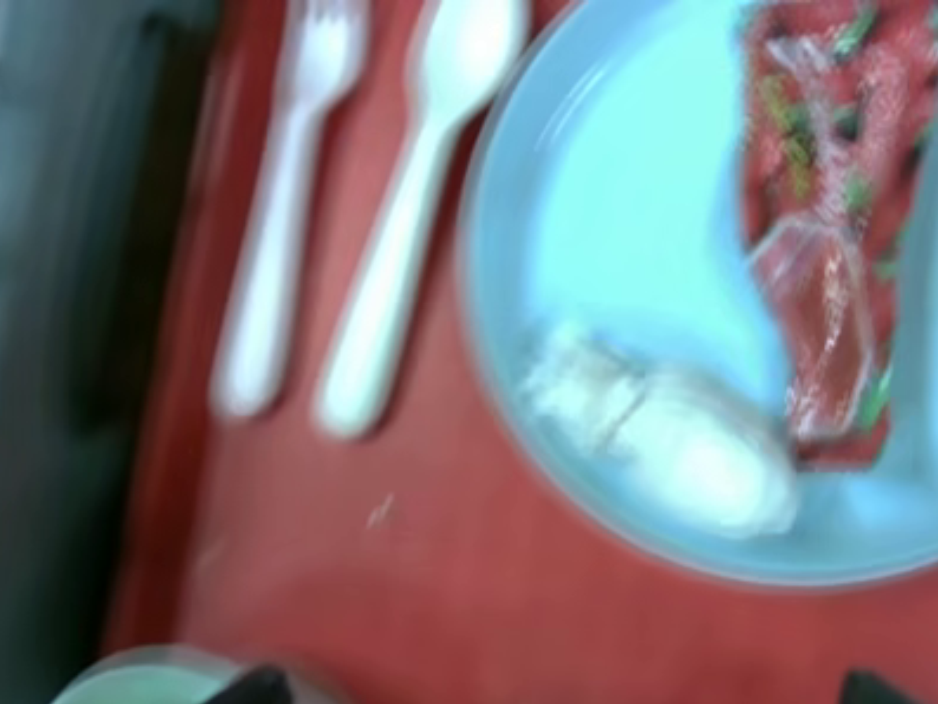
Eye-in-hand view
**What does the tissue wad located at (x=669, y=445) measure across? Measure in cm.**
4.0 cm

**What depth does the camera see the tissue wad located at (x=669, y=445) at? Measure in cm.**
23.2 cm

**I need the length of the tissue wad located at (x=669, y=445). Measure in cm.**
9.0 cm

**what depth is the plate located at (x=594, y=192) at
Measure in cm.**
23.7 cm

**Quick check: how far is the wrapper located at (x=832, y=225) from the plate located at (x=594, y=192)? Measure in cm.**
7.2 cm

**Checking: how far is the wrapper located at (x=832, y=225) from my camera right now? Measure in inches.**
8.5 in

